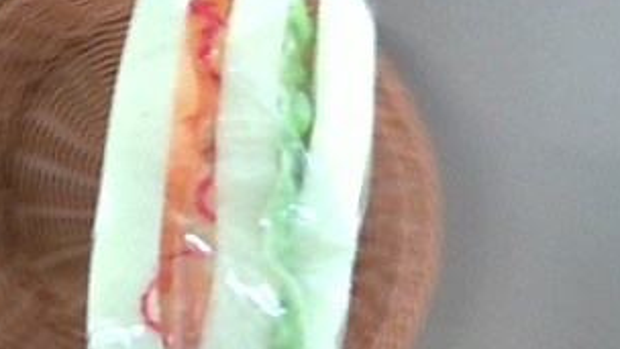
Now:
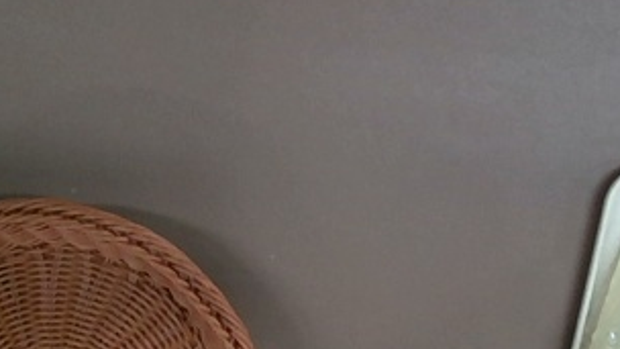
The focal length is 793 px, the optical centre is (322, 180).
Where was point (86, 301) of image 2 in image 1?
hidden
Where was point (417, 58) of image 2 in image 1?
out of view
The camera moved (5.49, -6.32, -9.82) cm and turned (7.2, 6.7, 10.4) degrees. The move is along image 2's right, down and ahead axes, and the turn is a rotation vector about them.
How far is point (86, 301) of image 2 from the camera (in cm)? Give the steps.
Match in image 1: hidden, so can't triangulate
Depth by eye: about 53.1 cm
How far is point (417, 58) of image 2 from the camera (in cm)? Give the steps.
Match in image 1: out of view, so can't triangulate
Depth by eye: about 53.2 cm
